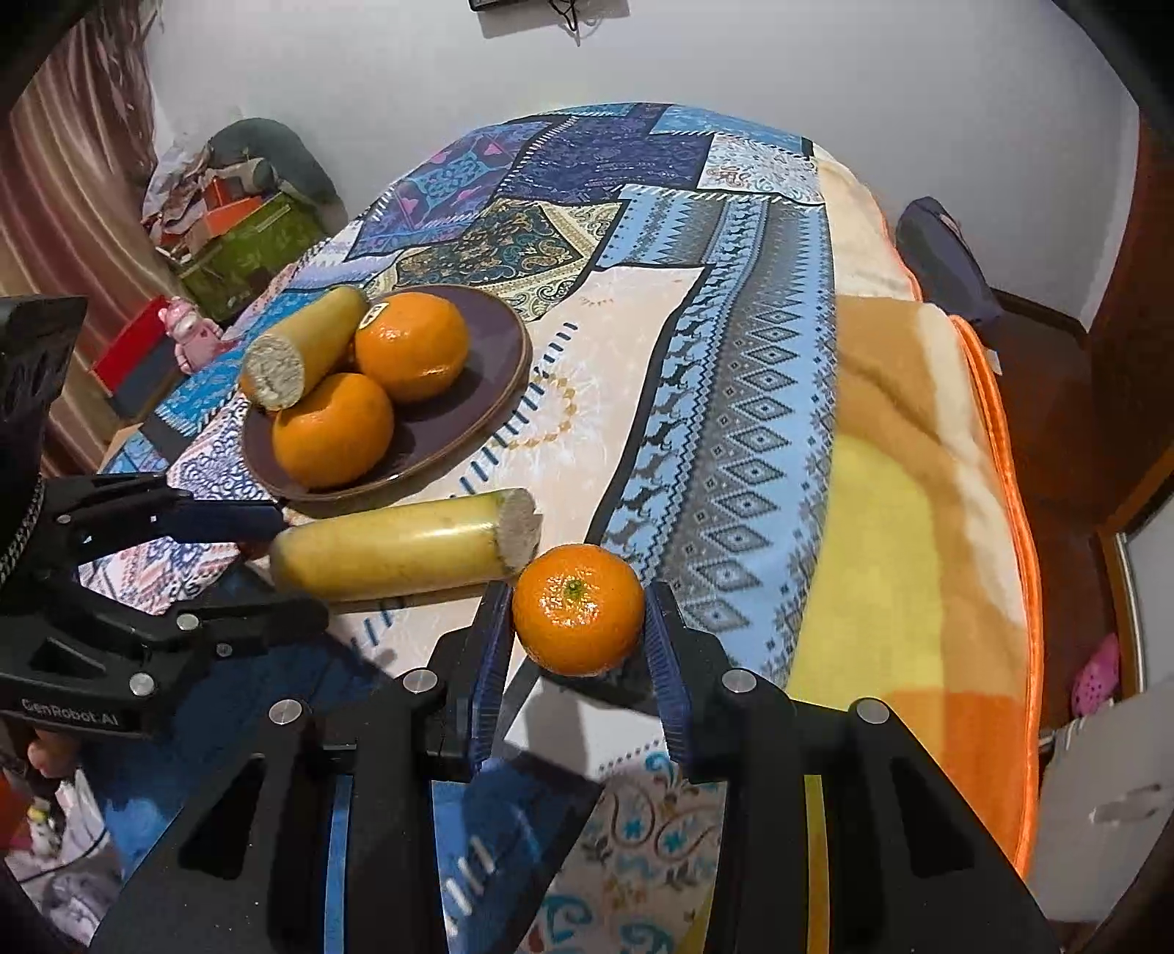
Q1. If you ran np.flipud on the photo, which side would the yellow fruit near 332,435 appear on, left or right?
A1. Left.

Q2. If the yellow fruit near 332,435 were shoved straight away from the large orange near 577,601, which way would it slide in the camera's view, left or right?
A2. Left.

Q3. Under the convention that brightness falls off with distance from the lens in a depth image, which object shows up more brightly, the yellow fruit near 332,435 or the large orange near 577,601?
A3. The large orange.

